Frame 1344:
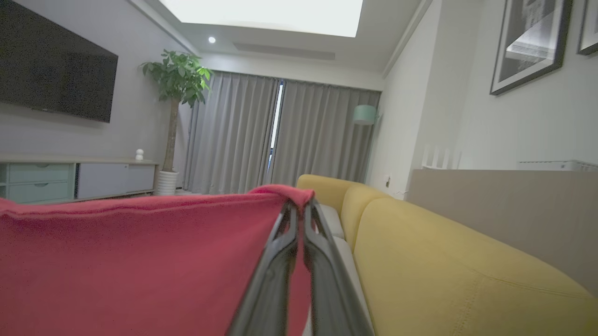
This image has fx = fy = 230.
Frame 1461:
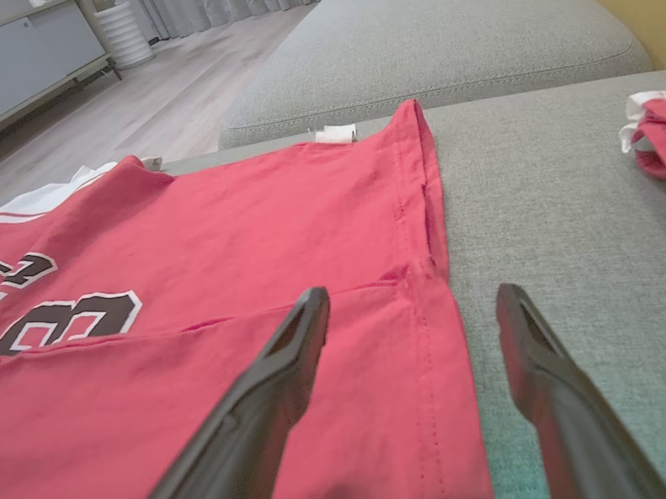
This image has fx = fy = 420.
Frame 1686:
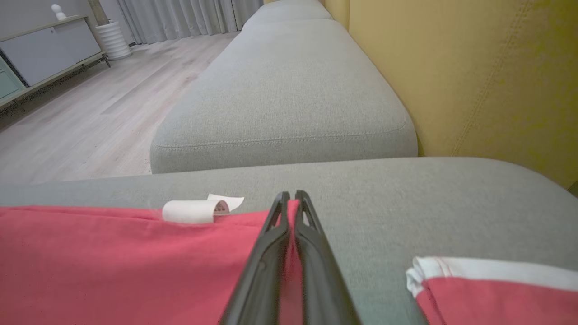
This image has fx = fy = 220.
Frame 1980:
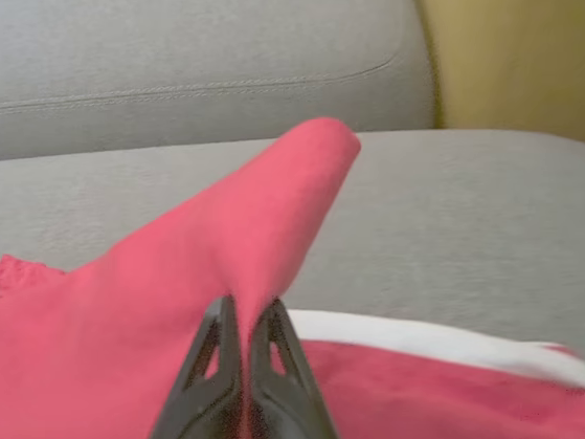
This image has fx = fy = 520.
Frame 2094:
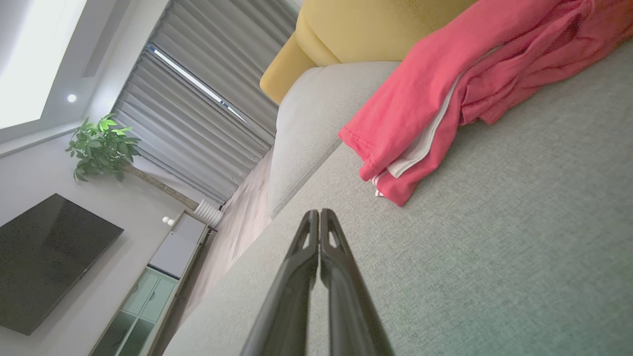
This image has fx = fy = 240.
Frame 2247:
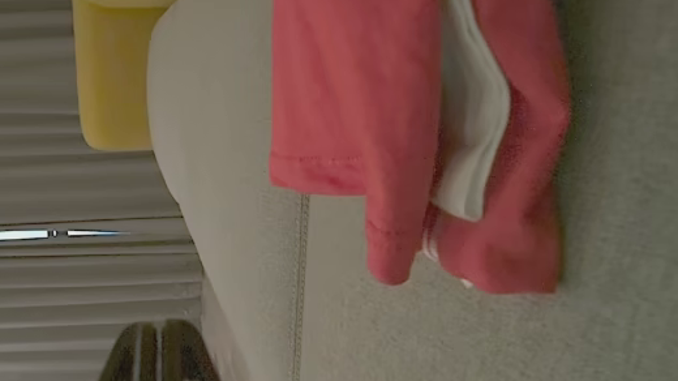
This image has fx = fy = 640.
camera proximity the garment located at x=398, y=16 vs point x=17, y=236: the garment located at x=398, y=16
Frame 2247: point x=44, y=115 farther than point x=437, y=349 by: 318 centimeters
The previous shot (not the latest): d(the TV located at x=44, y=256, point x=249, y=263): 260 centimeters
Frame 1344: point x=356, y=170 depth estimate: 356 centimeters
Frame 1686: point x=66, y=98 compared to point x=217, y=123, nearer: point x=217, y=123
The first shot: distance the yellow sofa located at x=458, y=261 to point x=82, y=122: 304 centimeters
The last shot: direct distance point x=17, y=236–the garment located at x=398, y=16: 381 centimeters
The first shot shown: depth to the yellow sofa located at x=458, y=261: 47 centimeters
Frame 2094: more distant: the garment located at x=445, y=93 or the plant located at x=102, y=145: the plant
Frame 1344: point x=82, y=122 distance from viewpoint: 214 centimeters
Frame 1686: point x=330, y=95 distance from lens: 45 centimeters
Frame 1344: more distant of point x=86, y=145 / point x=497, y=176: point x=86, y=145
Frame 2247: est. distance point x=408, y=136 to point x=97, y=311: 390 centimeters
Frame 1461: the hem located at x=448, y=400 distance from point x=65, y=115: 291 centimeters
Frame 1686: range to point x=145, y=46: 292 centimeters
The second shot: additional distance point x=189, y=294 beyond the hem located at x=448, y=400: 8 centimeters
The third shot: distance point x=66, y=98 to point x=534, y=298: 269 centimeters
